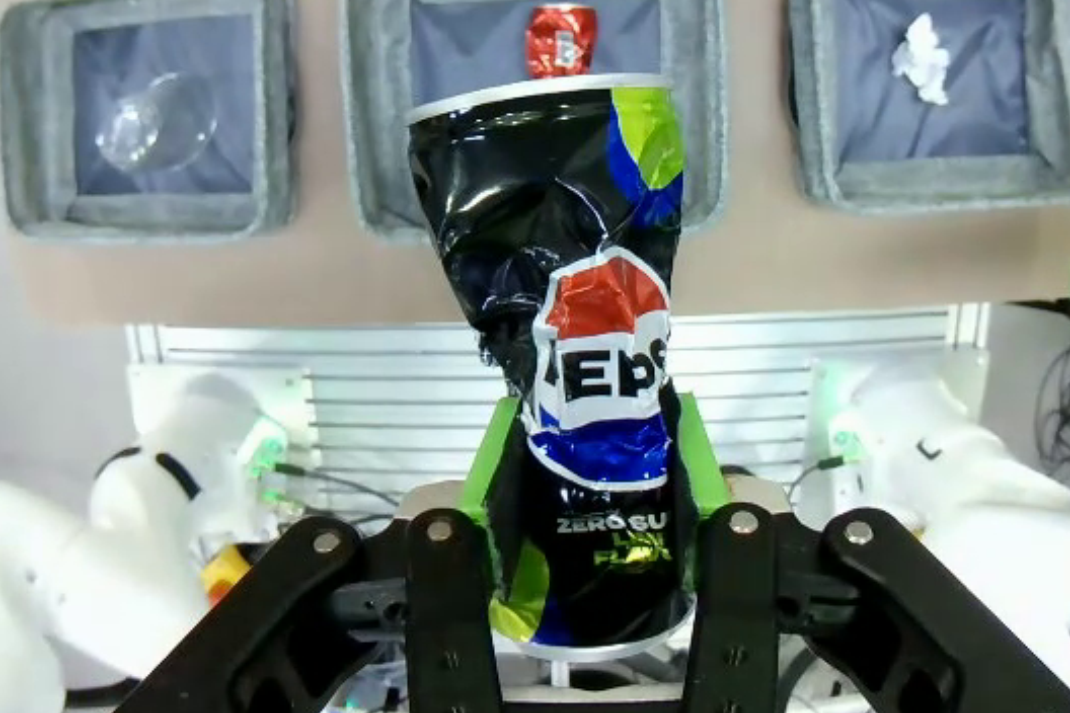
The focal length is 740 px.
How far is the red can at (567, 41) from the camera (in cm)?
57.4
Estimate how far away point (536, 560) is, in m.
0.133
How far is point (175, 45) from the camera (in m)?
0.590
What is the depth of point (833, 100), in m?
0.542
